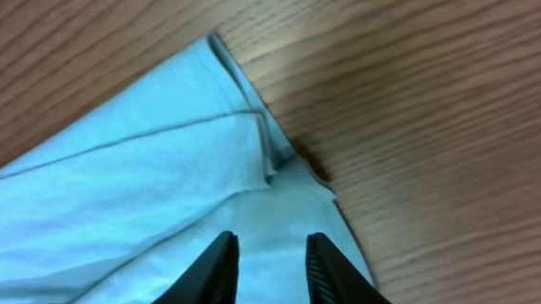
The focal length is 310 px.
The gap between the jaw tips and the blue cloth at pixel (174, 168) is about 0.131 m.
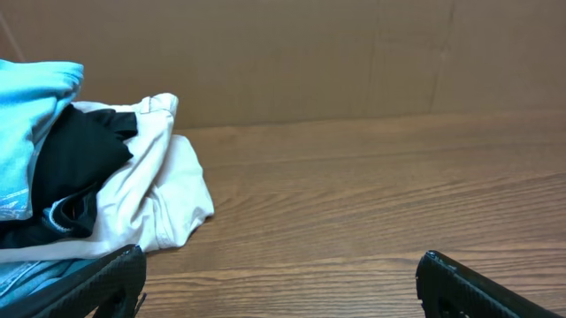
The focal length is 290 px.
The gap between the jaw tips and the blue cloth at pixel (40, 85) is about 0.359 m.
